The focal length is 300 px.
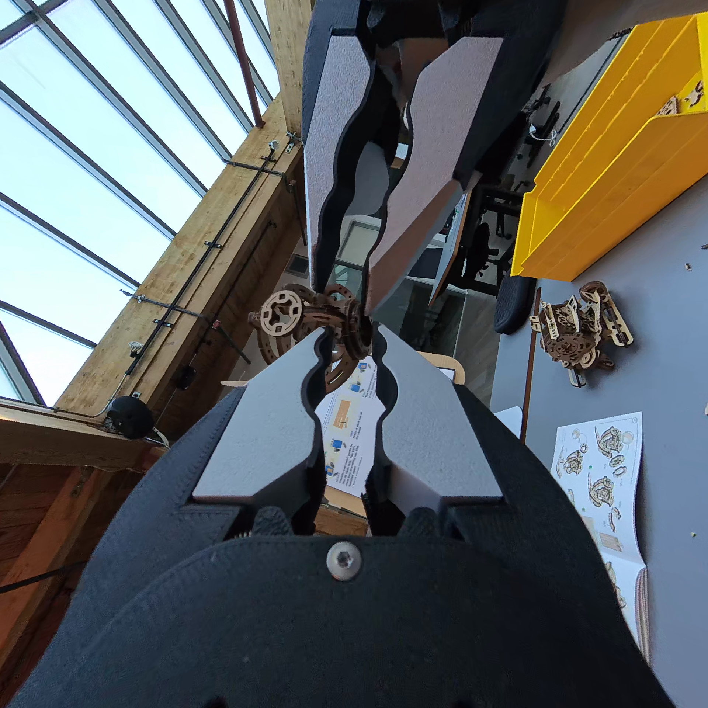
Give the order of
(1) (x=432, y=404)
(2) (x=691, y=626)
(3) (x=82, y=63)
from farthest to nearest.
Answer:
(3) (x=82, y=63), (2) (x=691, y=626), (1) (x=432, y=404)

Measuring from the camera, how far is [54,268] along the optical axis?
9.972ft

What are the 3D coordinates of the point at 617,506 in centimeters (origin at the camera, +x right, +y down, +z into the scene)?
(27.5, 15.9, 31.0)

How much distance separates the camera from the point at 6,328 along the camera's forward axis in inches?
109.38

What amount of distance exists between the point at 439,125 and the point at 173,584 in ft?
0.477

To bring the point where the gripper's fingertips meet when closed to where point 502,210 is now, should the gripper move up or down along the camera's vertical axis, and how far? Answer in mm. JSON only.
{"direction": "up", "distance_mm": 1435}

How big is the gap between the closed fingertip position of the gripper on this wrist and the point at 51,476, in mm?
3687

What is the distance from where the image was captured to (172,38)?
12.529 feet

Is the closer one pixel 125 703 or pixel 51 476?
pixel 125 703

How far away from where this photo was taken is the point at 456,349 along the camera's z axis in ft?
15.519

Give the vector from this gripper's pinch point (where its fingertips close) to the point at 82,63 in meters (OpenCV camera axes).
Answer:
(-2.807, -2.991, 2.922)

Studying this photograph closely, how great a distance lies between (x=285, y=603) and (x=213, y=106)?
19.531 ft

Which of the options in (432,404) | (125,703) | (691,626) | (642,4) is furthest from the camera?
(691,626)

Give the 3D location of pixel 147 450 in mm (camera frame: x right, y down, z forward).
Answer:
(-1929, 896, 2772)

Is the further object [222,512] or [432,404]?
[432,404]

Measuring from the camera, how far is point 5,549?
92.65 inches

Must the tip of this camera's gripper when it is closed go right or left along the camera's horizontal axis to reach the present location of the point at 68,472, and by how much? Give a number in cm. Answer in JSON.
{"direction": "left", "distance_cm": 259.1}

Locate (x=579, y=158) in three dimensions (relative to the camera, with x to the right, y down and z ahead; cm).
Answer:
(39.8, -34.5, 52.4)

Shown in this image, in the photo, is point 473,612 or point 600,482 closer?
point 473,612

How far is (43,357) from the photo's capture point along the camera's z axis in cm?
299.9

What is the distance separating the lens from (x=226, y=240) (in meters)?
3.777

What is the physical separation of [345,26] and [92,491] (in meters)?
3.714

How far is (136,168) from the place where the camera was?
3604 mm

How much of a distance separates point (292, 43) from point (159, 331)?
375.3 centimetres

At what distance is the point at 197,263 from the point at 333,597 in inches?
163.09

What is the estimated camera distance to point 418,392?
9.2cm

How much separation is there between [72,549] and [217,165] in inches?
198.88
